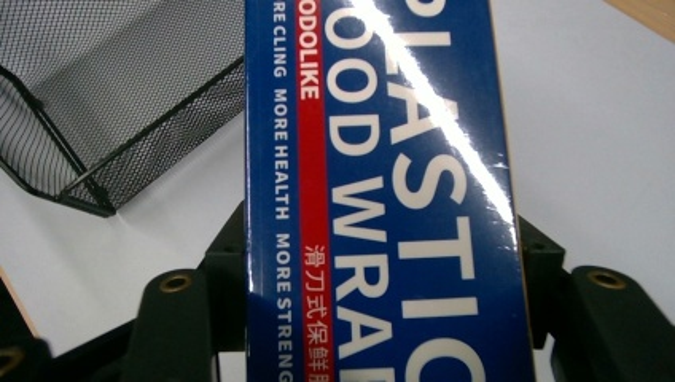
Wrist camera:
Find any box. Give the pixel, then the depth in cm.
(382, 191), 7.2 cm
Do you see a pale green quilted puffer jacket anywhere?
no
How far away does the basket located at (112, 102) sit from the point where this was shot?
29.6 cm
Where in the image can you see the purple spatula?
This image doesn't seem to have a purple spatula in it.
